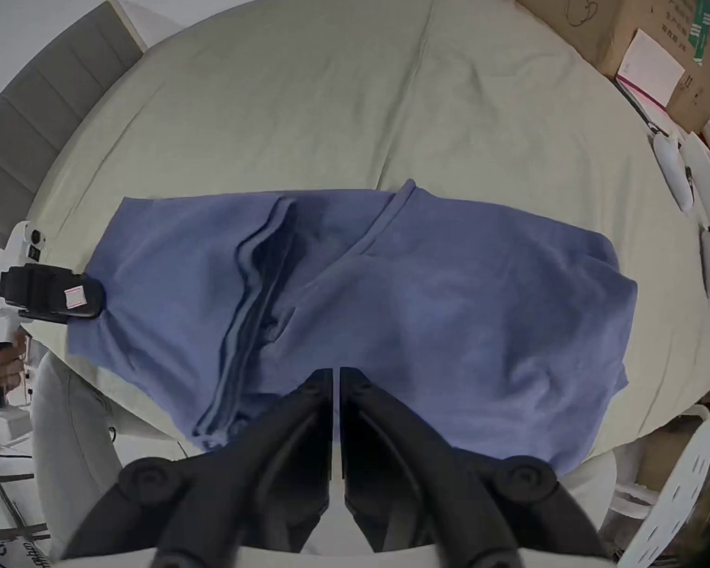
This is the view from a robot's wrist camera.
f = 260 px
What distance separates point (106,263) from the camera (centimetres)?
Somewhere near 19.3 cm.
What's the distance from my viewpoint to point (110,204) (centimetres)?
Roughly 23.6 cm from the viewpoint.
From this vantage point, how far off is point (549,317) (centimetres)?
Depth: 15.3 cm.
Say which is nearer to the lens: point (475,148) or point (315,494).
That would be point (315,494).
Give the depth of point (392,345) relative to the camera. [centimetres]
Roughly 16.5 cm from the viewpoint.
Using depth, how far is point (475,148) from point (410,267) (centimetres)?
13.0 cm or so.
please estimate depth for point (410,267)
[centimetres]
It's 17.3 cm away.
